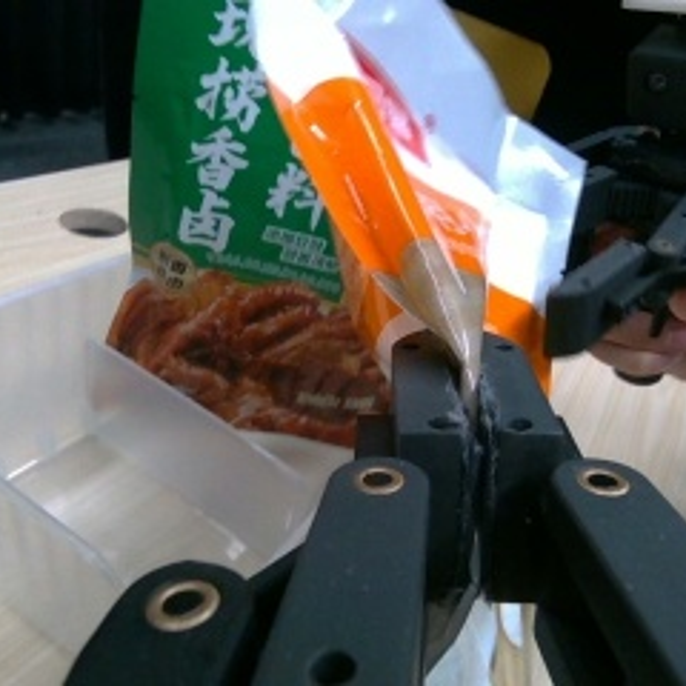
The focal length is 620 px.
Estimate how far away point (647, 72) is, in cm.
23.3
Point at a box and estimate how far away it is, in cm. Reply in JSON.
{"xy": [92, 481], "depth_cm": 29.7}
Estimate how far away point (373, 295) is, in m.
0.11
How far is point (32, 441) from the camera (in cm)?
29.1
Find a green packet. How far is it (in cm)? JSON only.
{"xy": [230, 321], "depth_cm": 28.7}
